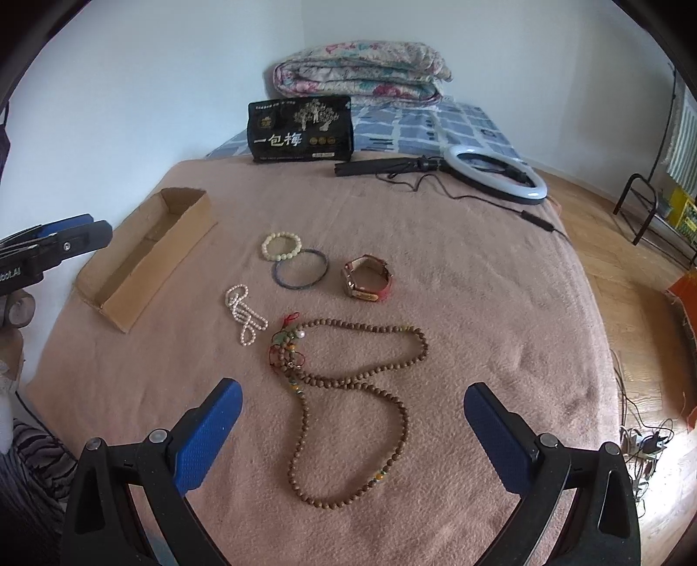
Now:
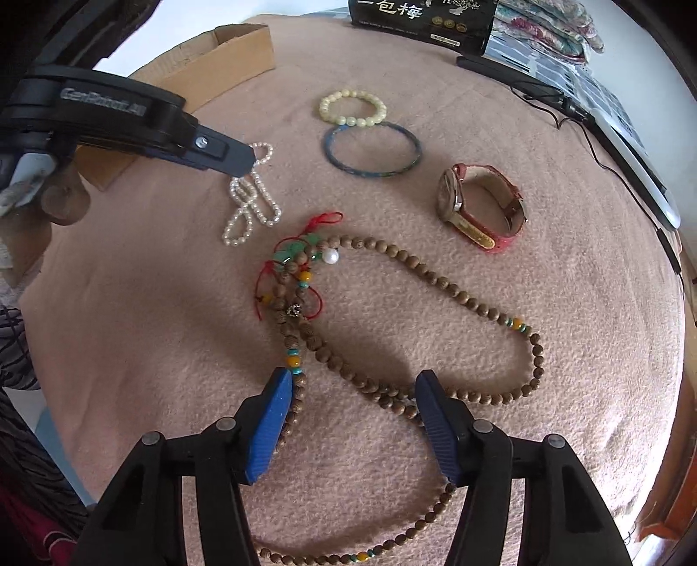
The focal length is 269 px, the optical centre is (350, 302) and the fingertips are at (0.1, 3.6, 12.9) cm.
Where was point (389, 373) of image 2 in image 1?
[347, 374]
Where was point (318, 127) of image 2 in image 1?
[266, 266]
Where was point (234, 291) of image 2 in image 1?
[258, 367]
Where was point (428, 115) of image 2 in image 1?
[326, 232]
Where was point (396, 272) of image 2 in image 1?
[334, 330]
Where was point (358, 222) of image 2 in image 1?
[308, 313]
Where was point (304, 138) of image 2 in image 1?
[261, 275]
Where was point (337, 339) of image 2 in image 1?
[317, 369]
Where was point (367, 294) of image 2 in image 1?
[324, 344]
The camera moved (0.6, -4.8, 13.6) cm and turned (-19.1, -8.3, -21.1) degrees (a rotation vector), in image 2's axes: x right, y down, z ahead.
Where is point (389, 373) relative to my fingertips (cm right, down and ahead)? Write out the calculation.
In image 1: (347, 374)
Lens distortion: small
Corrected for the turn = (347, 374) rotated by (19.1, 8.3, 21.1) degrees = (376, 286)
Disparity in y = 286 − 373 = -87 px
Pixels from centre = 286 − 302 = -16 px
Depth = (focal length × move down − pixels from centre × move ahead) / disparity = (269 × (-4.8) − (-16) × 13.6) / (-87) = (-1291.2 − (-217.6)) / (-87) = -1073.6 / (-87) = 12.3 cm
Right of the camera ≈ 1.9 cm
Down from the camera ≈ 3.4 cm
Offset = (right, down, depth) − fingertips = (1.9, 3.4, 12.3) − (0.1, 3.6, 12.9) = (1.8, -0.2, -0.6) cm
Is that point where the fingertips would close? yes
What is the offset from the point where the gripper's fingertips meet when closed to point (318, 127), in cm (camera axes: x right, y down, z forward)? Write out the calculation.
In image 1: (266, 266)
Lens distortion: too large to triangulate
Depth by eye ≈ 17.8 cm
Right of the camera ≈ -2.5 cm
Down from the camera ≈ -13.8 cm
Offset = (right, down, depth) − fingertips = (-2.5, -13.8, 17.8) − (0.1, 3.6, 12.9) = (-2.6, -17.4, 4.9) cm
Is that point where the fingertips would close? no
